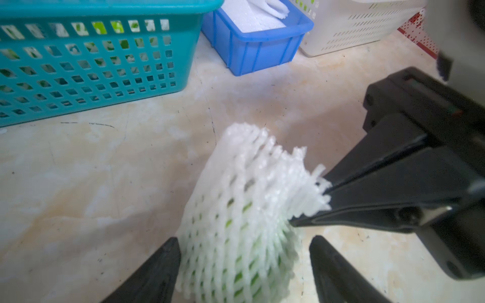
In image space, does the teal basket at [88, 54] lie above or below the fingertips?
above

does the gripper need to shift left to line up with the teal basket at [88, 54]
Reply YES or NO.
YES

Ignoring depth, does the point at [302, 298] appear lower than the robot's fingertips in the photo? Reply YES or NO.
YES

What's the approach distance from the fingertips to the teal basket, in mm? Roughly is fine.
78 mm

